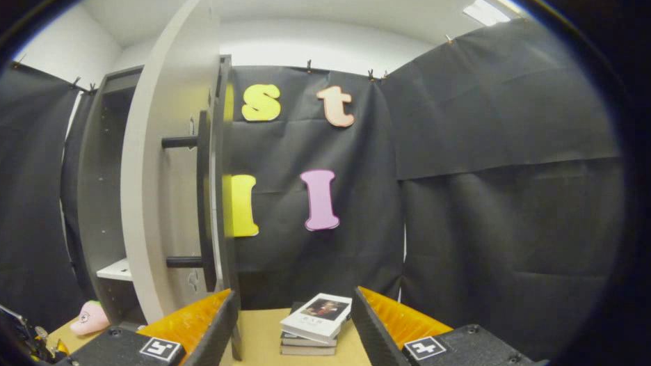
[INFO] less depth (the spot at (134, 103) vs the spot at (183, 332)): the spot at (183, 332)
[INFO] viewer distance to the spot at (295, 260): 34.8 inches
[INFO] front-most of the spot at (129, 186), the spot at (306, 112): the spot at (129, 186)
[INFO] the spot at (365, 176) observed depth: 40.7 inches
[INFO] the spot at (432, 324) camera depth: 3.2 inches
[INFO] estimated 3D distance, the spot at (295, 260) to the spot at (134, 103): 35.7 inches
